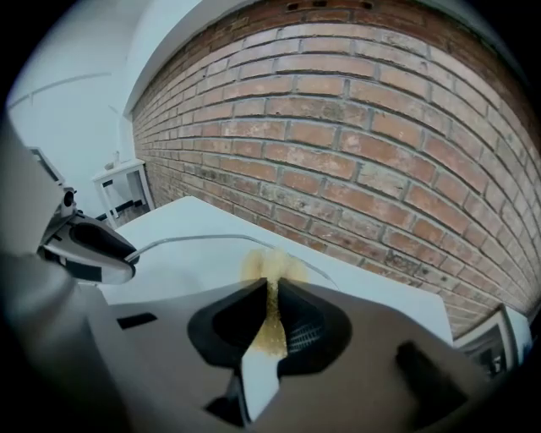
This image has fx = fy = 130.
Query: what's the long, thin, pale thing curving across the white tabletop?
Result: it looks like a cable or cord.
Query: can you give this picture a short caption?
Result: a wrist camera's wide view of a black gripper over a table, with a brick wall behind it.
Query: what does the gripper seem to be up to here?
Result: it seems to be holding or picking up a soft-looking yellowish-beige item between its black fingers.
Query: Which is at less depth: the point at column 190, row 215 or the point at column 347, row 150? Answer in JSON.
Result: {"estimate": "point at column 347, row 150"}
